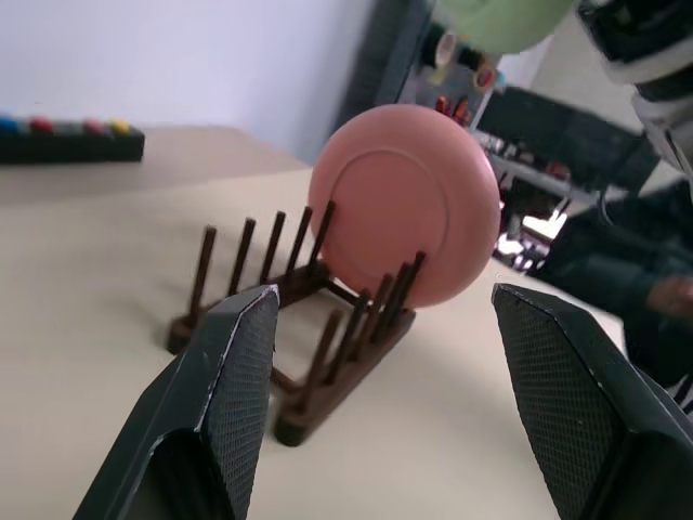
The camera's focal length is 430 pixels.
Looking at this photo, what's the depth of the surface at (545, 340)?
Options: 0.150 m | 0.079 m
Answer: 0.079 m
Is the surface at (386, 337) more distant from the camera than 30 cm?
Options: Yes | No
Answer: Yes
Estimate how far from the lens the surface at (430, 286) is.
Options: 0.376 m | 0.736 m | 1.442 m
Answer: 0.376 m
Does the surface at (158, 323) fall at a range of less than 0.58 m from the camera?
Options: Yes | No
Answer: Yes
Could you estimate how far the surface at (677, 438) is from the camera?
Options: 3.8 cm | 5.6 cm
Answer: 5.6 cm
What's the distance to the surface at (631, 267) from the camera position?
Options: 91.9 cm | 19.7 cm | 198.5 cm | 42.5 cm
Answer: 91.9 cm
